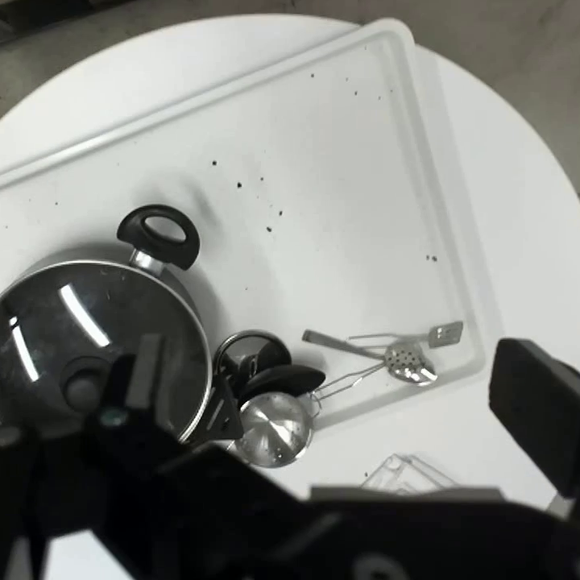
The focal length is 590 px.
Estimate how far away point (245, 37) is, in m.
0.635
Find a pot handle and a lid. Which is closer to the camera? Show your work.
Pot handle: at (135, 229), depth ≈ 58.1 cm
Lid: at (55, 338), depth ≈ 64.9 cm
Depths: 58.1 < 64.9
Closer to the camera: pot handle
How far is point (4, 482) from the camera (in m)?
0.096
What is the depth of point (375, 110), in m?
0.664
